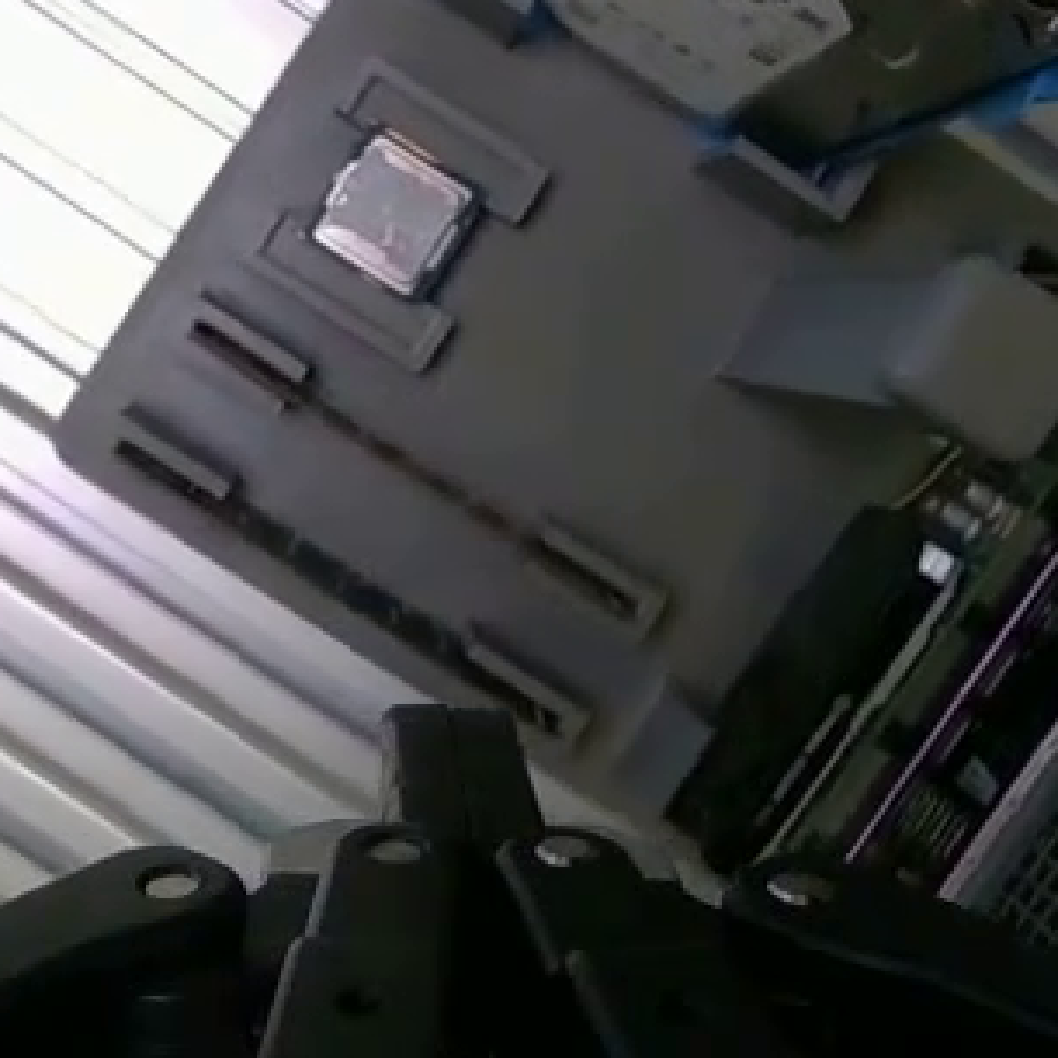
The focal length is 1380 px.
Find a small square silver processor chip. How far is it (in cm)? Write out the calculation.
Position in the image: (393, 216)
Edges: (336, 175), (449, 250)
Span in pixels = √((449 − 336)² + (250 − 175)²) = 136 px
Actual span ≈ 3.5 cm
Distance from the camera = focal length × actual span / span in pixels = 1380 × 3.5 / 136 = 35.5 cm
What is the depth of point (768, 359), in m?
0.338
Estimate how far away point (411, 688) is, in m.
0.375
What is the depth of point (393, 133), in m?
0.359
